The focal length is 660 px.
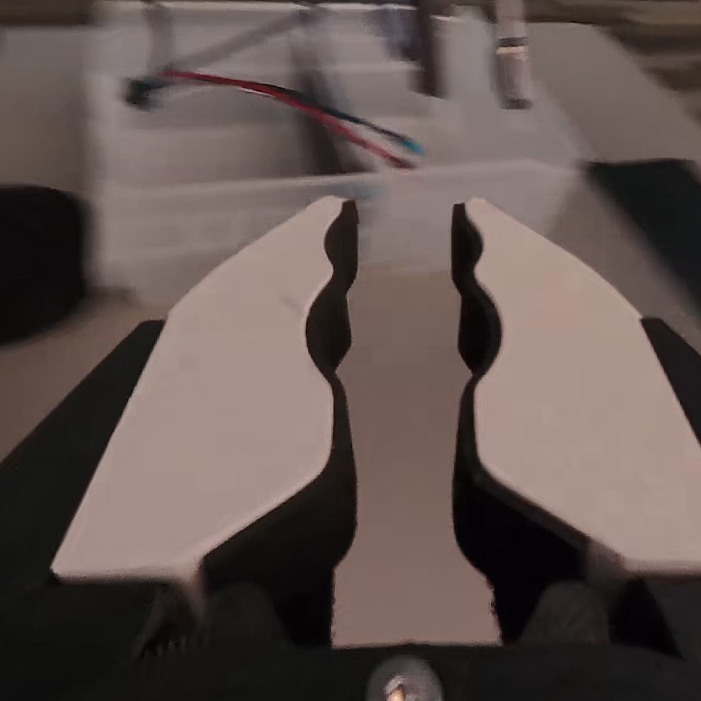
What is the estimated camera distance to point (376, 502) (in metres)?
0.352

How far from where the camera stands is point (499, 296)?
9.7cm

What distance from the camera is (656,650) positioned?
62 millimetres

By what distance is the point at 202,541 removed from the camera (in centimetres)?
7.2

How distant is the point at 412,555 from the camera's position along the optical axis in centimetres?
33.7

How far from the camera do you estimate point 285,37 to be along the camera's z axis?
48.4 cm
